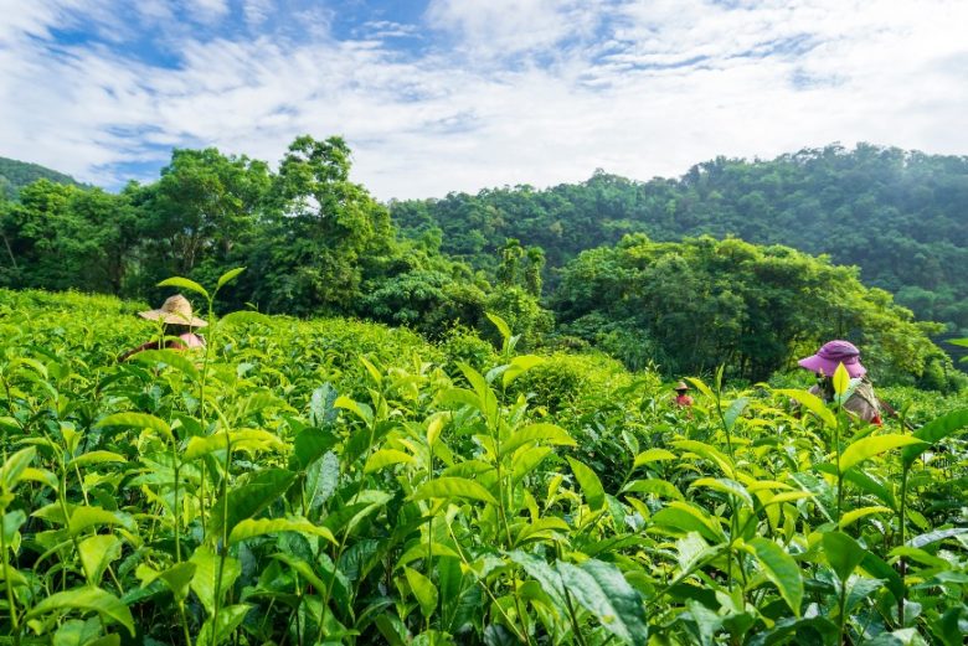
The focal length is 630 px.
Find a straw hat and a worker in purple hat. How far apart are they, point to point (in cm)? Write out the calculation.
Straw hat: pixel (174, 313), depth ≈ 337.8 cm
Worker in purple hat: pixel (855, 372), depth ≈ 318.2 cm
Offset in the image plane ≈ 354.6 cm
Depth offset = 337.8 - 318.2 = 19.6 cm
Distance = √(offset in the image plane² + depth offset²) = √(354.6² + 19.6²) = 355.1 cm
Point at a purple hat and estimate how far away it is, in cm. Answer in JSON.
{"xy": [833, 358], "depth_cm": 350.2}
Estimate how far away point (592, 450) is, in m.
2.233
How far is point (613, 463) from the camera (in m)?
2.209
